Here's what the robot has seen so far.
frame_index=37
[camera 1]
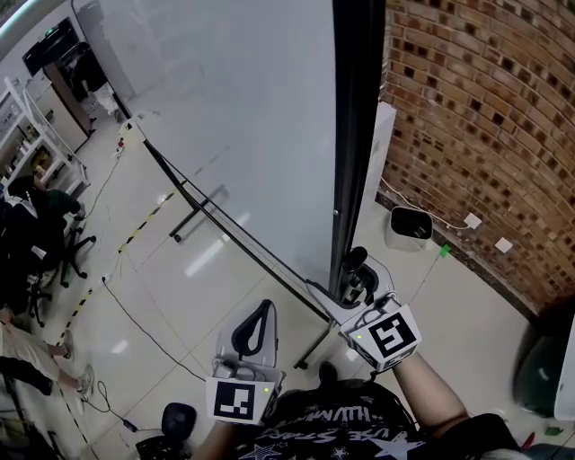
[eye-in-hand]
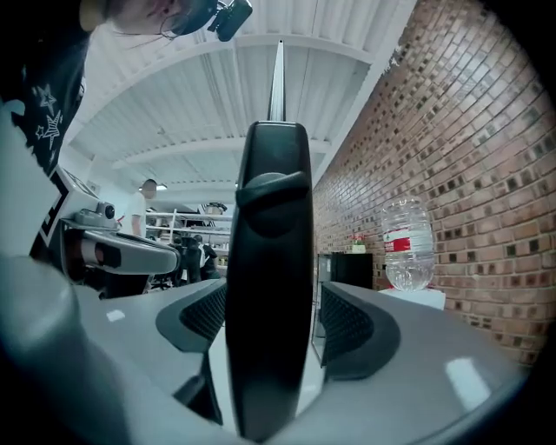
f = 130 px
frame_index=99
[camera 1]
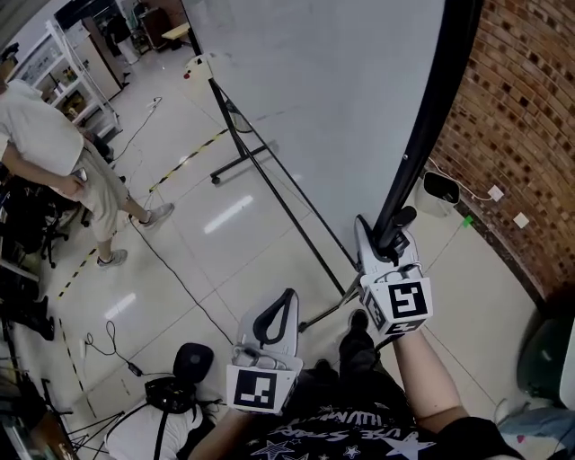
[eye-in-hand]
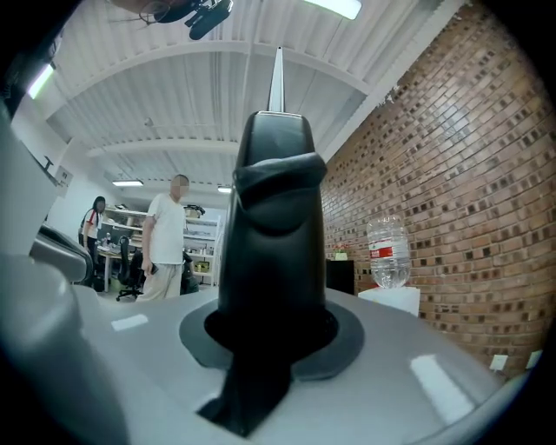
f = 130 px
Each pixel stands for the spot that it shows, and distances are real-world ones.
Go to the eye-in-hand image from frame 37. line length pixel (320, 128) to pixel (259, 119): 0.8 meters
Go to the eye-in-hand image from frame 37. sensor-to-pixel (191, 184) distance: 2.7 meters
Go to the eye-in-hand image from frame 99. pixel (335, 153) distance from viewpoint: 1.4 meters
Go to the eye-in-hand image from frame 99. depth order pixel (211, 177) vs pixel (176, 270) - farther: pixel (211, 177)
